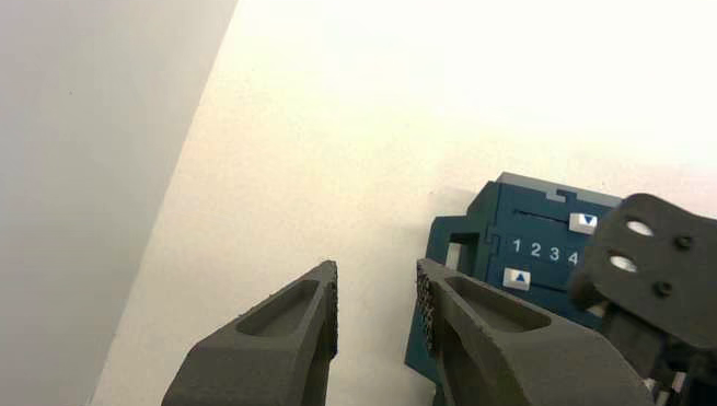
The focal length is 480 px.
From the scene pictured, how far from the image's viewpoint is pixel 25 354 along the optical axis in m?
0.319

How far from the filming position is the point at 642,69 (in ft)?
1.749

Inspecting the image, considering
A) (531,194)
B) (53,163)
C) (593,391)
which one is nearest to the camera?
(593,391)

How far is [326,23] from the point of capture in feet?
1.793

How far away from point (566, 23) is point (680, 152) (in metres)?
0.190

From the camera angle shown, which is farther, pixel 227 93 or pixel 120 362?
pixel 227 93

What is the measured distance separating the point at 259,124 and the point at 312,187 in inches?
3.66

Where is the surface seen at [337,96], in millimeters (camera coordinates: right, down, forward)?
(-23, -116, 517)

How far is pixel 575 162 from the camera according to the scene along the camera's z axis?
497mm

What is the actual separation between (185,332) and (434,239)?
246 mm

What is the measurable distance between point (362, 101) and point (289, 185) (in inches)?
4.87

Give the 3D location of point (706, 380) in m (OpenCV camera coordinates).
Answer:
(0.144, 0.074, 0.199)

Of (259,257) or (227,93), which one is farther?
(227,93)

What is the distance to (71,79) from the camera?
0.308m

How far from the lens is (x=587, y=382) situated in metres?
0.072

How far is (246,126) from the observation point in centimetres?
50.5

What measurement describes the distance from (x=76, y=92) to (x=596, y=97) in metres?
0.498

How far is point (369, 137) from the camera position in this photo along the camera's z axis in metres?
0.503

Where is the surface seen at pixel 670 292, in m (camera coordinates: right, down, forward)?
(0.106, 0.030, 0.163)

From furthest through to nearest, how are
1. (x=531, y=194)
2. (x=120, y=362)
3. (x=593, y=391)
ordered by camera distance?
(x=120, y=362) > (x=531, y=194) > (x=593, y=391)

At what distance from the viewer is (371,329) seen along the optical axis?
1.451 feet

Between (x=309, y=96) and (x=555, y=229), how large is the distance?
0.937ft

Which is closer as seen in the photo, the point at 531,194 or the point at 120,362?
the point at 531,194
